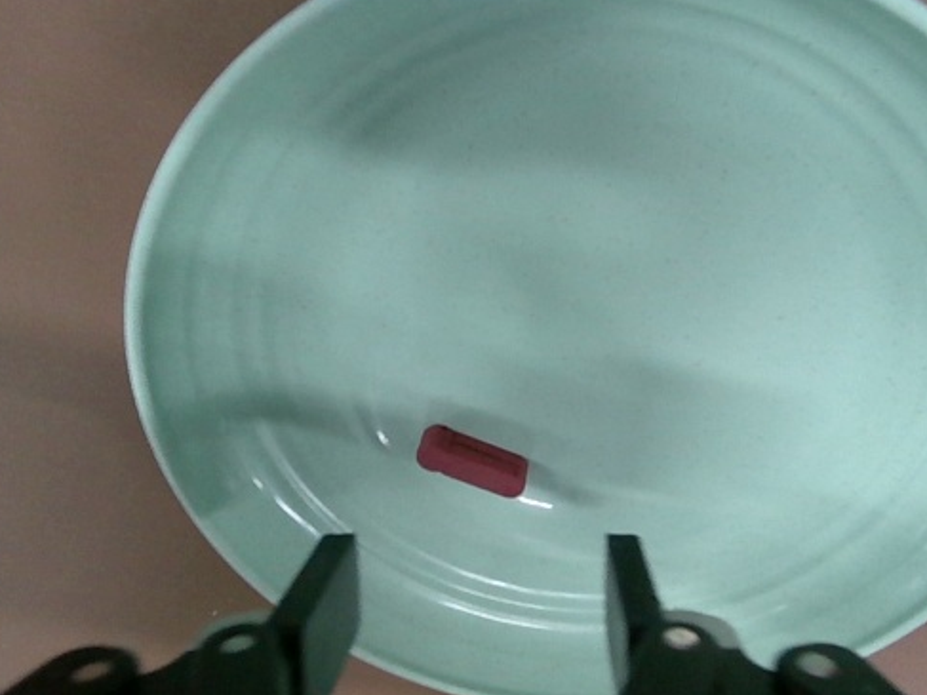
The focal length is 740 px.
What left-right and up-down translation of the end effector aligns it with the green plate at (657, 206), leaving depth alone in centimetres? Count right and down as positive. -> [3.8, -8.1]
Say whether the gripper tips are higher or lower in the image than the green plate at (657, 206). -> lower
